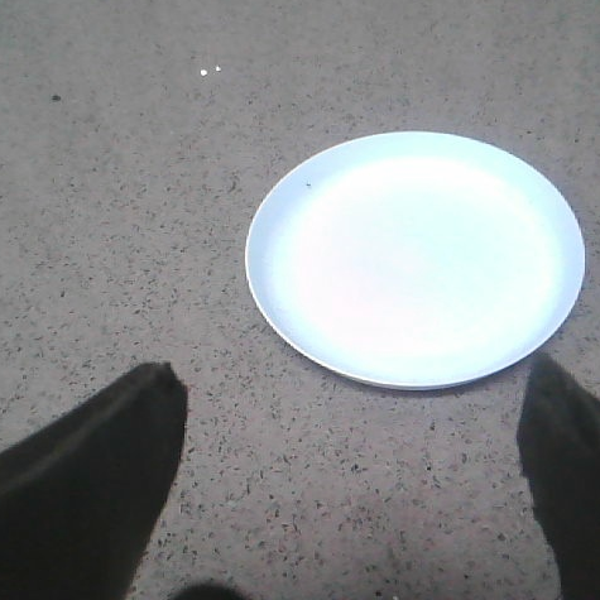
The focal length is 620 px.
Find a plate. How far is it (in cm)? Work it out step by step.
Pixel: (416, 255)
Opposite edges: (245, 260), (585, 260)
Apparent size = 585 - 245 = 340 px
Actual size ≈ 18.2 cm
Depth = focal length * actual size / apparent size = 620 * 18.2 / 340 = 33.2 cm
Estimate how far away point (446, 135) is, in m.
0.398
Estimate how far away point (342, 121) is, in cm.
44.5
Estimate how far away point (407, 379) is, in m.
0.305
